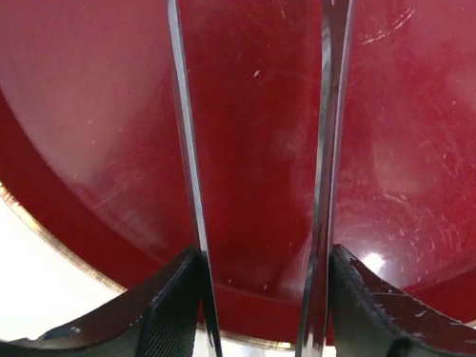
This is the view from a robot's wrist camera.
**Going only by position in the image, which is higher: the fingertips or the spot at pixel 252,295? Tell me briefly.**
The fingertips are higher in the image.

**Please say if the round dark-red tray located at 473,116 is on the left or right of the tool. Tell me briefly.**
Right for the round dark-red tray located at 473,116.

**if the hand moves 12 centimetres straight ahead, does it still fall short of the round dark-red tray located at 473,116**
nope

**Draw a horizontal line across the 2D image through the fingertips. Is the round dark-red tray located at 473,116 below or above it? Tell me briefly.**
In the 2D image, the round dark-red tray located at 473,116 is above the fingertips.

